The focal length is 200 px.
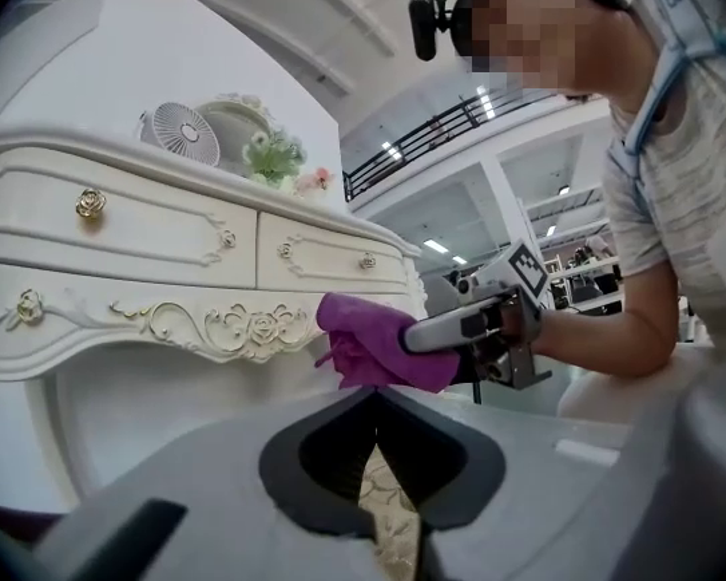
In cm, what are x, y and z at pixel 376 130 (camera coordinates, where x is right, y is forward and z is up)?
(22.9, 326.8, 305.3)

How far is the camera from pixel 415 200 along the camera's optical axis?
2.927 meters

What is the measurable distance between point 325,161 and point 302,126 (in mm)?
239

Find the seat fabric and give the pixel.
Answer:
[391,518]

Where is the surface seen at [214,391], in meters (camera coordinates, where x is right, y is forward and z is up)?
(-0.432, 0.482, -0.292)

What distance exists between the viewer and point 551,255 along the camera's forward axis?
2662mm

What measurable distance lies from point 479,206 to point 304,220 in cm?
385.0

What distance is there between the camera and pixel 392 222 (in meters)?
4.076

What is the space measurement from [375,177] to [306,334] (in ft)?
13.117

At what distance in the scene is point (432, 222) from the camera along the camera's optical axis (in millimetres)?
3943

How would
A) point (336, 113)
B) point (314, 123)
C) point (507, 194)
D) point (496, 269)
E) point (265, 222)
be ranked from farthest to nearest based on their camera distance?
1. point (336, 113)
2. point (507, 194)
3. point (314, 123)
4. point (265, 222)
5. point (496, 269)

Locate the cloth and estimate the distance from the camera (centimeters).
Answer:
[372,342], 16.4 centimeters

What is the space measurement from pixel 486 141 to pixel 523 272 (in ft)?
9.853

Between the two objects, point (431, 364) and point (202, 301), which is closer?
point (431, 364)

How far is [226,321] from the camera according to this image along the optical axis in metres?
0.208

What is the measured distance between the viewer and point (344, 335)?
0.578 feet

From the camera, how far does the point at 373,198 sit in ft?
10.713

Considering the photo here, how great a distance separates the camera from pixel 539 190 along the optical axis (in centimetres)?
250.2

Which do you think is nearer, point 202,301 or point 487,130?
point 202,301
